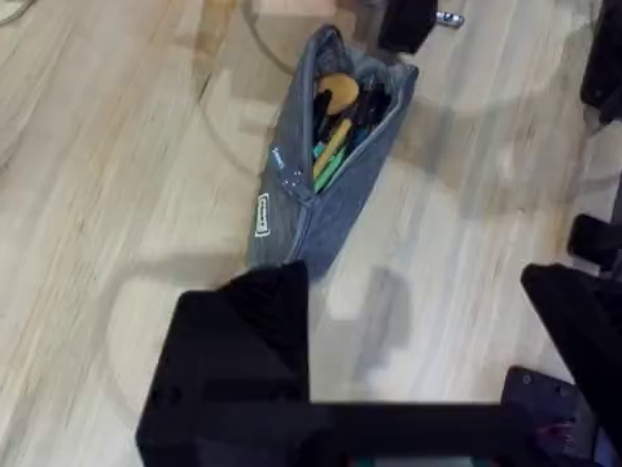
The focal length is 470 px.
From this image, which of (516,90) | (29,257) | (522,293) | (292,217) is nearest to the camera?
(292,217)

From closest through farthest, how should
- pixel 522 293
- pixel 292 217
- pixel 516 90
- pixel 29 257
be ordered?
pixel 292 217
pixel 29 257
pixel 522 293
pixel 516 90

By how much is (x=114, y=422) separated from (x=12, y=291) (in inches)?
5.81

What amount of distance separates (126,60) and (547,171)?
0.45 metres

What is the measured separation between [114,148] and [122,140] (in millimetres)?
10

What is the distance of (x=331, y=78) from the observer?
1.505 ft

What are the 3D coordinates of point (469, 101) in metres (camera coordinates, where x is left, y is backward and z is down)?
(-0.169, -0.505, -0.140)

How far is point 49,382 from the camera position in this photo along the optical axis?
0.41 m

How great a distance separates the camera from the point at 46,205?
43.2cm

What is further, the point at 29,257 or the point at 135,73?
the point at 135,73

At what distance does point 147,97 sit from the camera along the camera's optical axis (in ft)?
1.50

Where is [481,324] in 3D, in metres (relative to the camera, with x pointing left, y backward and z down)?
(-0.171, -0.473, 0.092)

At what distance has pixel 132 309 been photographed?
1.410ft

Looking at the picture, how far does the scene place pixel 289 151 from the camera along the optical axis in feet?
1.25

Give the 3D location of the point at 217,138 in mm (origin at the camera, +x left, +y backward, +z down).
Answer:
(92, -462, -93)

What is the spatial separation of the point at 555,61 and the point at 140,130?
45.0 centimetres

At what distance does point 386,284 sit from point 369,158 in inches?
5.16

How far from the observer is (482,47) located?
516mm

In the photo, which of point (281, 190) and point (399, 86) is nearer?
point (281, 190)

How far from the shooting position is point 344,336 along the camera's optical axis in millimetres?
453

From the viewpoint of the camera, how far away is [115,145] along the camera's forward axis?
1.470 ft

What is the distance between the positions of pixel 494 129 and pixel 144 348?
415mm

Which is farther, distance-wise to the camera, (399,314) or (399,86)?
(399,314)
